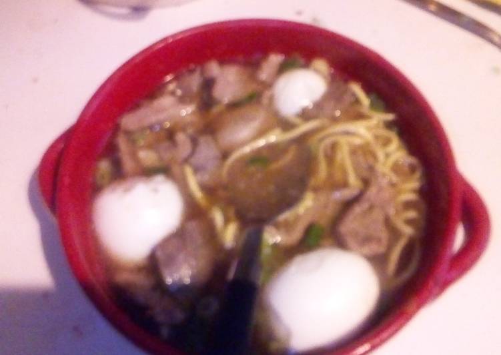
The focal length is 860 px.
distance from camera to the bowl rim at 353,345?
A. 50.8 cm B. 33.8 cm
B. 33.8 cm
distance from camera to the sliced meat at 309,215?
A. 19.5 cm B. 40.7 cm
B. 40.7 cm
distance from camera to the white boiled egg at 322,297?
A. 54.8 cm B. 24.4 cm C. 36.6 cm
C. 36.6 cm
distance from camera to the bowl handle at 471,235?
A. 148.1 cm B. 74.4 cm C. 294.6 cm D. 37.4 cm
D. 37.4 cm
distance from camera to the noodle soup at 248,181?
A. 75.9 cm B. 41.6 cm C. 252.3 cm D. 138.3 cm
B. 41.6 cm
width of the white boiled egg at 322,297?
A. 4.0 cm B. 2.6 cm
A. 4.0 cm
